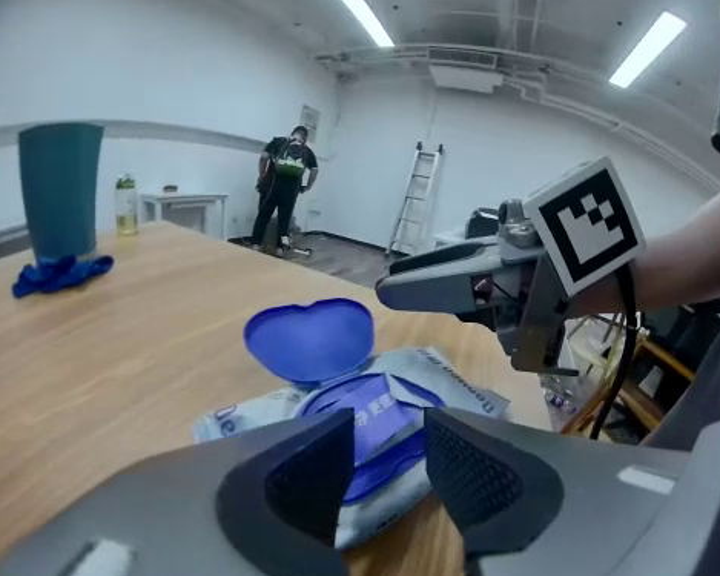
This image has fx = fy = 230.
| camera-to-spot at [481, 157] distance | 287 cm |
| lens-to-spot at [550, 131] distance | 229 cm |
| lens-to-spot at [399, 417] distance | 13 cm |
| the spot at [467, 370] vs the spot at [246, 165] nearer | the spot at [467, 370] |
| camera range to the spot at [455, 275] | 15 cm |
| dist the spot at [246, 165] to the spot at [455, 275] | 353 cm |
